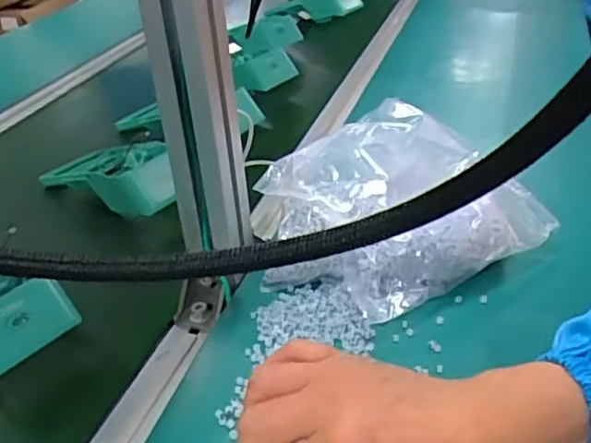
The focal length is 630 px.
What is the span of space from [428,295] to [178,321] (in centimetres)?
19.3

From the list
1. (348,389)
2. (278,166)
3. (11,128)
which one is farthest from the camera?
(11,128)

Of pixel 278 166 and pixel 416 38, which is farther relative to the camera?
pixel 416 38

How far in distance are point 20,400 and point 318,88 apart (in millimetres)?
687

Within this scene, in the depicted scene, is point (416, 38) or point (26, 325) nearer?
point (26, 325)

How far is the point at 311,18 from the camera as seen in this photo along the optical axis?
1.18 m

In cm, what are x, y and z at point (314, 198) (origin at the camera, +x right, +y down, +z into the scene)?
(1.5, -1.8, 50.5)

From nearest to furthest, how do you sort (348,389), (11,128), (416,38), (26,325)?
1. (348,389)
2. (26,325)
3. (11,128)
4. (416,38)

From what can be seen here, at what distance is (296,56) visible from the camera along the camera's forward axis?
1.00 m

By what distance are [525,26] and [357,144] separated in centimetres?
86.5

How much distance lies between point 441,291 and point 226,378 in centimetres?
18.1

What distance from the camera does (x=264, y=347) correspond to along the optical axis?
17.74 inches

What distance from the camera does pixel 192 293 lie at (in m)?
0.50

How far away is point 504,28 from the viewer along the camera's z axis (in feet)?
3.99

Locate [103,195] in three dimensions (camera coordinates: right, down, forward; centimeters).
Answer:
(-18.9, -2.6, 62.4)

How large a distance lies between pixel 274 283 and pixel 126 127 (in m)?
0.40

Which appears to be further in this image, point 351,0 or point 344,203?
point 351,0

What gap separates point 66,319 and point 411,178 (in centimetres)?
29.5

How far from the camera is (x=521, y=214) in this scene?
1.736 feet

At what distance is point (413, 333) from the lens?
1.503 feet

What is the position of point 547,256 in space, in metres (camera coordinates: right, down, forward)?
(0.210, 0.029, 0.528)

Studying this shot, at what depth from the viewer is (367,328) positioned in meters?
0.46

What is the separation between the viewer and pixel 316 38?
1.20m
